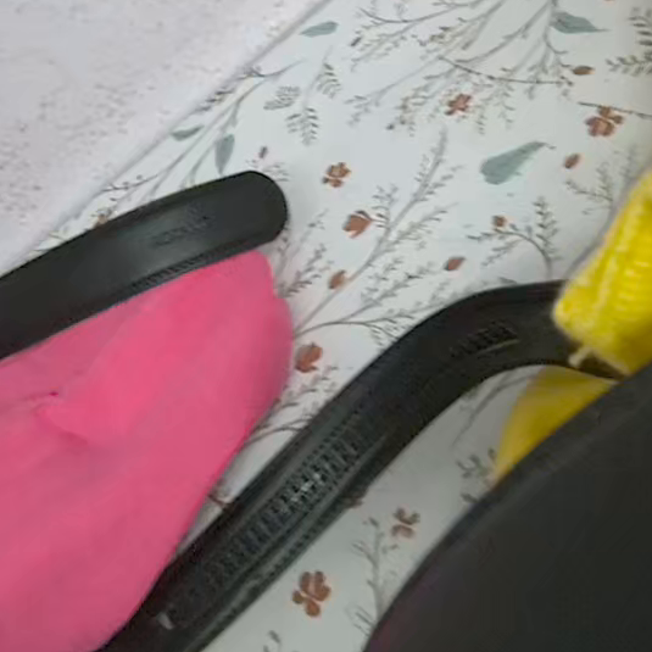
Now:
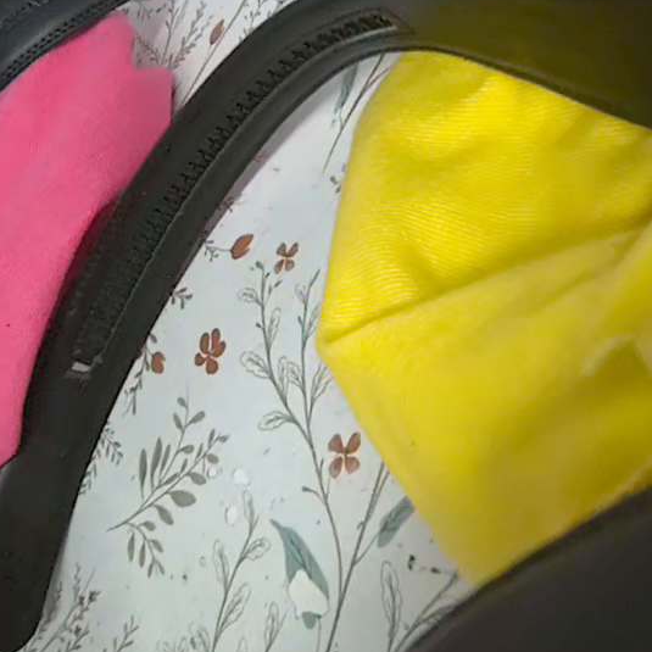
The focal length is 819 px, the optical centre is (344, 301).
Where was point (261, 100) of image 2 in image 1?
[403, 373]
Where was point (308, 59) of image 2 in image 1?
[458, 353]
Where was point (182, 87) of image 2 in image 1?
[296, 317]
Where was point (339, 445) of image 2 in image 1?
out of view
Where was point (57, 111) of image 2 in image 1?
[199, 327]
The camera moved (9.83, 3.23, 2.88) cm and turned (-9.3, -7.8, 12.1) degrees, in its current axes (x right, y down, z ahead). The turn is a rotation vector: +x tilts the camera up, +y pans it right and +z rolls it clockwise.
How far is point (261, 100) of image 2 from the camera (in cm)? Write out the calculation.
Same point in image 1: (403, 373)
Lens distortion: small, but non-square pixels can throw off triangulation
Depth by eye ≈ 29.7 cm
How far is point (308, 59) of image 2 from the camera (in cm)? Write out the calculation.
Same point in image 1: (458, 353)
Lens distortion: small, but non-square pixels can throw off triangulation
Depth by eye ≈ 28.4 cm
